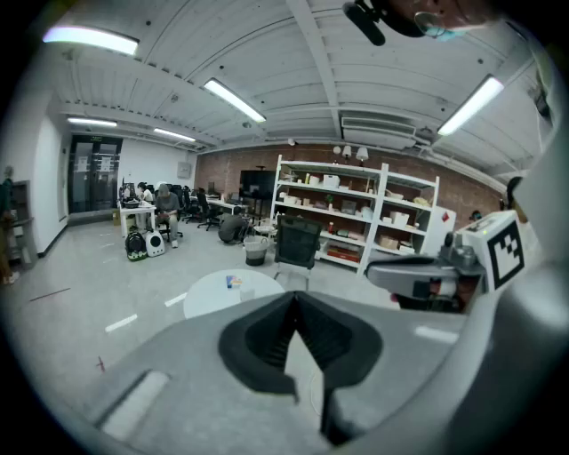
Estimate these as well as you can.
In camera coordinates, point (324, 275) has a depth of 2.04 metres.
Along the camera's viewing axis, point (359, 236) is 2.32 metres out.
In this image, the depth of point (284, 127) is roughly 2.83 metres.
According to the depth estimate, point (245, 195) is 3.27 metres from the camera.
